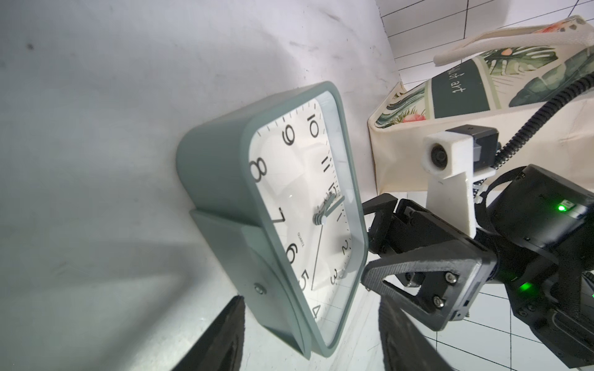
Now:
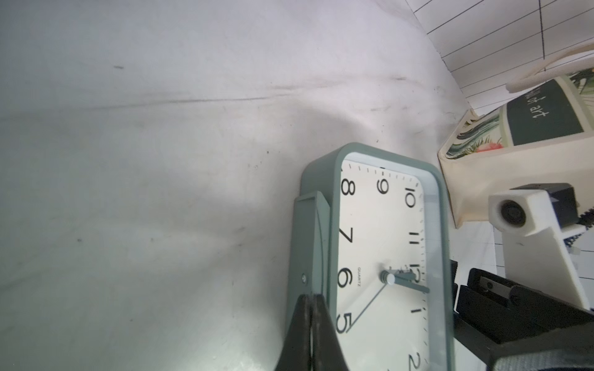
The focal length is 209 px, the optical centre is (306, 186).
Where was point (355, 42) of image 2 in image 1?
out of view
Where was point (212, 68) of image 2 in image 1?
out of view
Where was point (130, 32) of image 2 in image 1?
out of view
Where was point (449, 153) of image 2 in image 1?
[378, 122]
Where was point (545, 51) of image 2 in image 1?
[466, 33]
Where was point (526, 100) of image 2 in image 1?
[448, 75]
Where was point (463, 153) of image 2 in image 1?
[391, 122]
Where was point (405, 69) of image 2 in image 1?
[340, 8]
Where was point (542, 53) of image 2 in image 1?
[463, 34]
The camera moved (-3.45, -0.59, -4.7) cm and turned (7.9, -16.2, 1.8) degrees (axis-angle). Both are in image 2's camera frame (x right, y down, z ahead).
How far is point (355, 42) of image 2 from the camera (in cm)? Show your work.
Match in image 1: out of view, so can't triangulate
Depth by eye ≈ 20.3 cm
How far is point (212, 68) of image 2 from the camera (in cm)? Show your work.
Match in image 1: out of view, so can't triangulate
Depth by eye ≈ 10.9 cm
